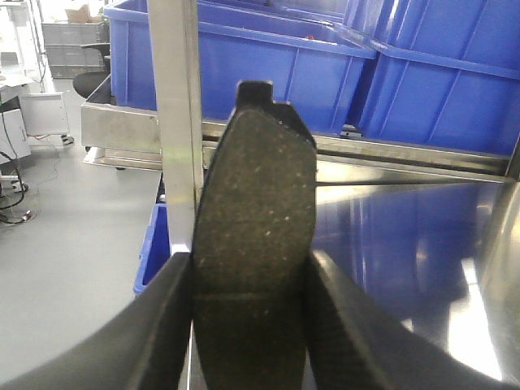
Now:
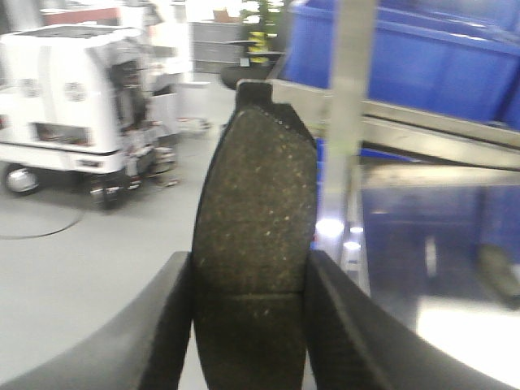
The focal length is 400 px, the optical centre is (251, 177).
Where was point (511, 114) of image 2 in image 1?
[363, 120]
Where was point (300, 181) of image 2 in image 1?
moved
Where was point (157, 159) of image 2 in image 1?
[5, 190]
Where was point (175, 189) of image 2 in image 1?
[30, 224]
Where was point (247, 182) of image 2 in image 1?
moved
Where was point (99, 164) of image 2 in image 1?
out of view
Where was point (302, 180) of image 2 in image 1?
moved
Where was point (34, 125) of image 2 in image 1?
out of view
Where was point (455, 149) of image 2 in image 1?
hidden
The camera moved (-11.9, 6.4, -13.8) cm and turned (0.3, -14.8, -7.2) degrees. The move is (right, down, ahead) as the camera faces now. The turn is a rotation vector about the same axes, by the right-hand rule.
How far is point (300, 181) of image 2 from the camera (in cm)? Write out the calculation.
In image 1: it moved, so can't triangulate
Estimated depth ≈ 12.7 cm
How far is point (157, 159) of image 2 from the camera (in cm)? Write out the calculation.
In image 1: (5, 190)
Lens distortion: small
With the camera's turn undone = (5, 190) rotated by (-0.3, 14.8, 7.2) degrees = (130, 169)
Shift in x = 130 - 157 = -27 px
Pixels from centre = 130 - 251 = -121 px
Depth = (focal length · move right - pixels from centre · move ahead) / shift = (400 · (-11.9) - (-121) · (-13.8)) / (-27) = (-4760 - 1669.8) / (-27) = -6429.8 / (-27) = 238.1 cm
